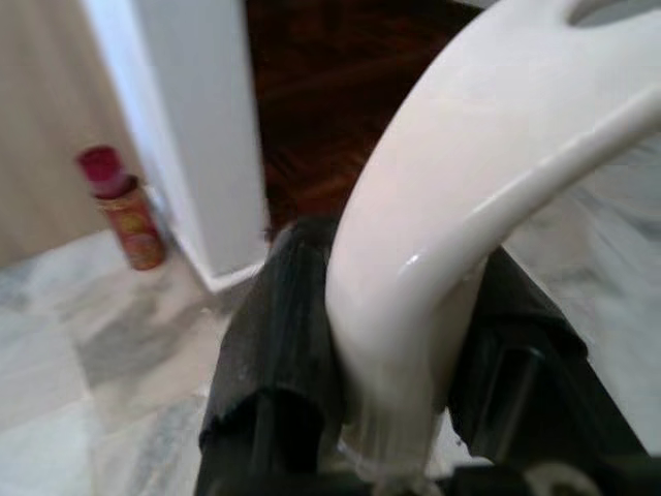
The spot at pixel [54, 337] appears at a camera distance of 0.916 m.
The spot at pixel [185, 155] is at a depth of 0.703 m.
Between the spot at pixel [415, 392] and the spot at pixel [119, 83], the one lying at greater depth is the spot at pixel [119, 83].
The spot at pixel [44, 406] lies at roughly 0.821 m from the camera.
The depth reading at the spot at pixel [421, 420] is 0.067 m.
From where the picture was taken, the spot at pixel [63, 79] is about 0.881 m away.
